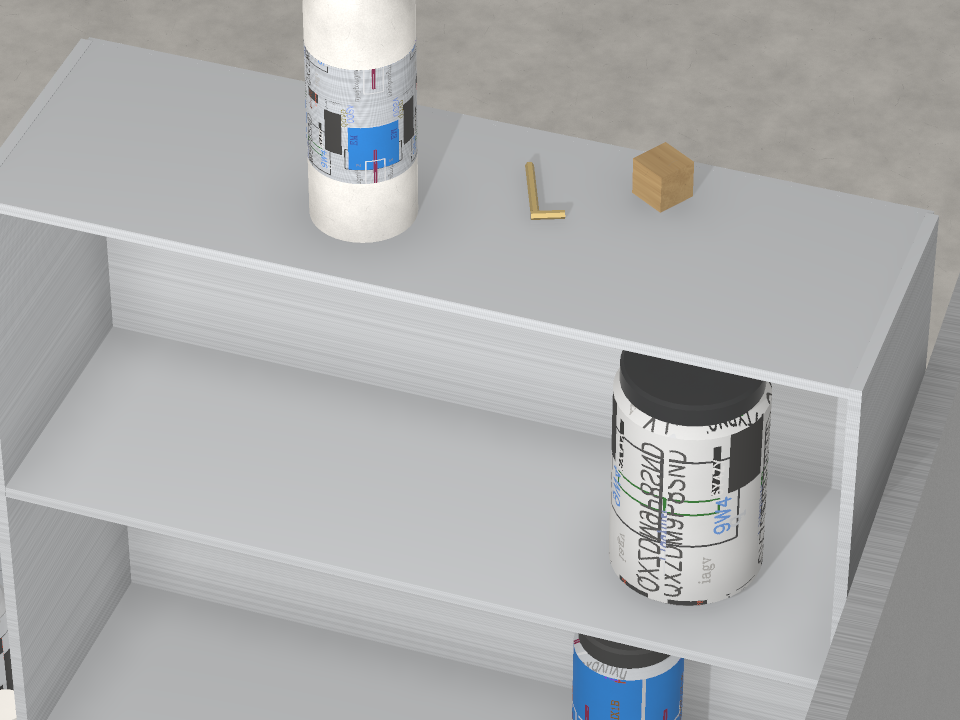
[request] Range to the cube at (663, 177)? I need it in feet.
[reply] 7.5 feet
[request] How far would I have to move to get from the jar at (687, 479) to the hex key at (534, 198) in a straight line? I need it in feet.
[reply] 0.6 feet
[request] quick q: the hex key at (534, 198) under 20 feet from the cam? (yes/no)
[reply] Yes
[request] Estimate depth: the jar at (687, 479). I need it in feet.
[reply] 7.5 feet
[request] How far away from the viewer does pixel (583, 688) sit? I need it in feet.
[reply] 8.2 feet
